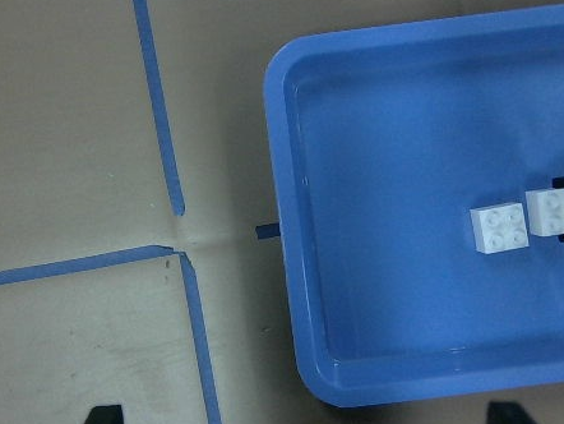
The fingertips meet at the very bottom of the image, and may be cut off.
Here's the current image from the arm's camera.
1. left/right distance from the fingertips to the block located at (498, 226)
0.159 meters to the right
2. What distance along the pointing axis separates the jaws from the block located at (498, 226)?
0.270 meters
